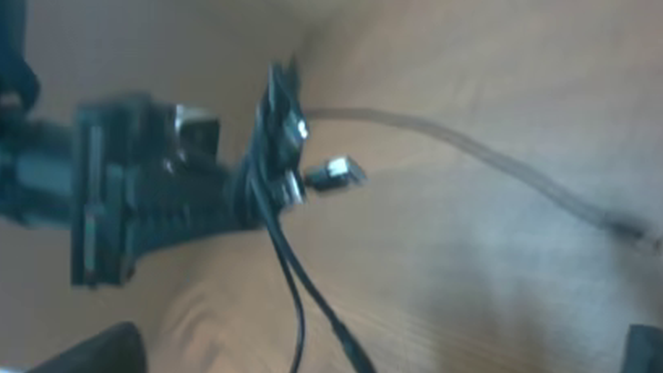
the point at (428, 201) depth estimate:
42.6 cm
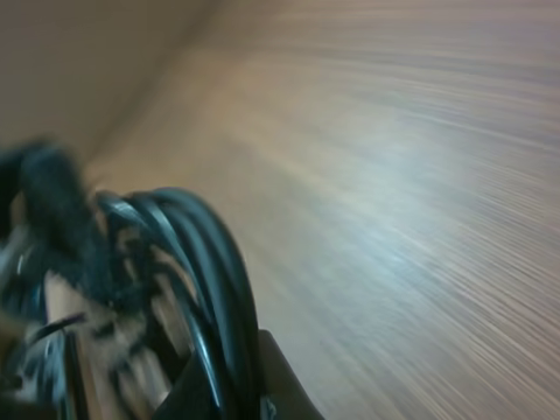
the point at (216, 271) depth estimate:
8.1 cm
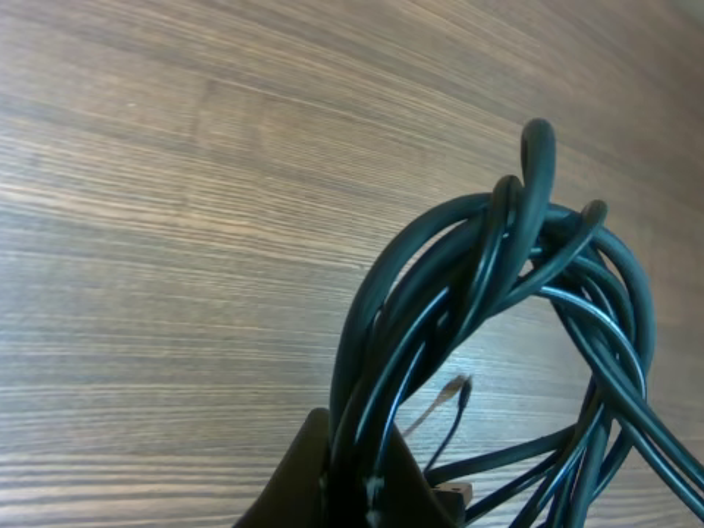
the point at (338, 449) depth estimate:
7.7 cm
